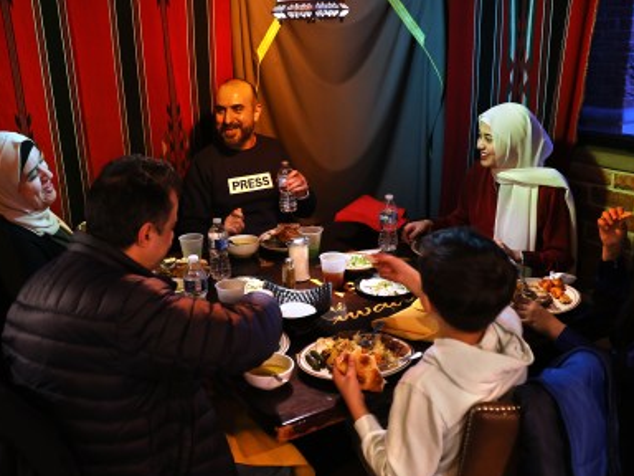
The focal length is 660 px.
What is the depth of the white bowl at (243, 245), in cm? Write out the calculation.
Edge pixels: (227, 246), (259, 246)
True span ≈ 15.1 cm
Span in pixels = 259 - 227 = 32 px
Depth = focal length · true span / span in pixels = 660 · 15.1 / 32 = 311.4 cm
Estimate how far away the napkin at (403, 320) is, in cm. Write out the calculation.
Edge pixels: (374, 321), (434, 321)
True span ≈ 21.1 cm
Span in pixels = 434 - 374 = 60 px
Depth = focal length · true span / span in pixels = 660 · 21.1 / 60 = 232.1 cm
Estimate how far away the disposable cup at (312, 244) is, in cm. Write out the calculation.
Edge pixels: (309, 225), (312, 262)
True span ≈ 17.4 cm
Span in pixels = √((312 - 309)² + (262 - 225)²) = 37 px
Depth = focal length · true span / span in pixels = 660 · 17.4 / 37 = 310.4 cm
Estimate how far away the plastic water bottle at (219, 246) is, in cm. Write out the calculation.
Edge pixels: (215, 218), (221, 280)
True span ≈ 26.7 cm
Span in pixels = √((221 - 215)² + (280 - 218)²) = 62 px
Depth = focal length · true span / span in pixels = 660 · 26.7 / 62 = 284.2 cm
